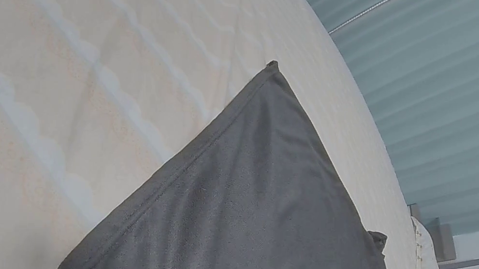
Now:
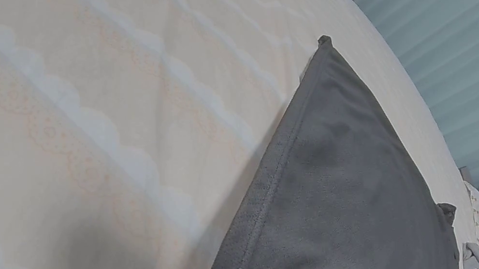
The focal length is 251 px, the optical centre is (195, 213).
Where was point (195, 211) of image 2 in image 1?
[90, 196]
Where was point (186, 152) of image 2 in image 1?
[94, 148]
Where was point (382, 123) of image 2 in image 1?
[315, 149]
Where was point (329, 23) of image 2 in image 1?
[288, 51]
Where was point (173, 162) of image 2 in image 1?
[79, 154]
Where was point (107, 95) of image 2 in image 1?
[37, 94]
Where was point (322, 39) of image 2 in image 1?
[270, 64]
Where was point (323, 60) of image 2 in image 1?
[262, 83]
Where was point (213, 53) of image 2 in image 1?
[145, 67]
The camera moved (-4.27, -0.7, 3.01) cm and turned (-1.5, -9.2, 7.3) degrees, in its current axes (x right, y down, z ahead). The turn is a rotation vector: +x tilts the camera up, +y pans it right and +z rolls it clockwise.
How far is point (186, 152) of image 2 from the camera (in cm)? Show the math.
In image 1: (94, 148)
Lens distortion: too large to triangulate
Estimated depth ≈ 13.7 cm
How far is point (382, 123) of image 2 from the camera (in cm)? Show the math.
In image 1: (315, 149)
Lens distortion: too large to triangulate
Estimated depth ≈ 30.8 cm
